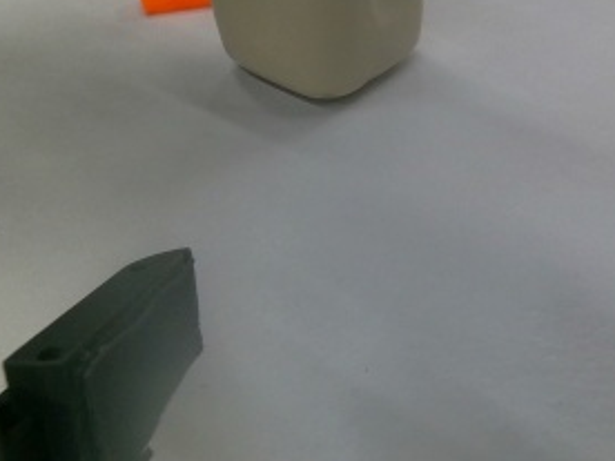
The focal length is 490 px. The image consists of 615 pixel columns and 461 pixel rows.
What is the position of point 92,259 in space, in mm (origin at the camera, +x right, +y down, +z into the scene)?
(-73, 10, 177)

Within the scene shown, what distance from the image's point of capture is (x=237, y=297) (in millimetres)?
160

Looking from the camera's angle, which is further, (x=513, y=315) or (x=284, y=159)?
(x=284, y=159)

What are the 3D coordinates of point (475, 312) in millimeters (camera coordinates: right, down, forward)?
(53, 26, 146)

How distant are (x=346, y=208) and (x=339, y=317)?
0.047 metres

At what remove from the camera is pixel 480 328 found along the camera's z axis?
0.142 meters

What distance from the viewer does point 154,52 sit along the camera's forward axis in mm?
273

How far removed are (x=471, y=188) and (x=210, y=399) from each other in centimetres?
11.9

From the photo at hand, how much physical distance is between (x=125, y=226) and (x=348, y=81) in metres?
0.110

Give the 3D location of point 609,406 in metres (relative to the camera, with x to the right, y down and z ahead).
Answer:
(0.082, 0.048, 0.122)

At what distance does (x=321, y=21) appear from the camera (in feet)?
0.634

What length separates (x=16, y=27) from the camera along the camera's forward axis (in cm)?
30.4

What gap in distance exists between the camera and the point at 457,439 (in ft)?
0.399

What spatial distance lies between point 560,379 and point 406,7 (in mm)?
169

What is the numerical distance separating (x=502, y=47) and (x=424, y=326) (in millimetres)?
180

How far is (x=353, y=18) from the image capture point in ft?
0.641

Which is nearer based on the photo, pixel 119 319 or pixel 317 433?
pixel 119 319

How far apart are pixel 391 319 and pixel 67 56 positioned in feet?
0.765

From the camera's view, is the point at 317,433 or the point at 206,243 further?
the point at 206,243

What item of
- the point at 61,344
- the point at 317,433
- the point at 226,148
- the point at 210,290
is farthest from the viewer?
the point at 226,148

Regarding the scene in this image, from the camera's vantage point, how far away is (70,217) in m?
0.192

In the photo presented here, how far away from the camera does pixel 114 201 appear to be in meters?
0.196

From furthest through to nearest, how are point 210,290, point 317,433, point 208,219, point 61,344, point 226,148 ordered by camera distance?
point 226,148 → point 208,219 → point 210,290 → point 317,433 → point 61,344
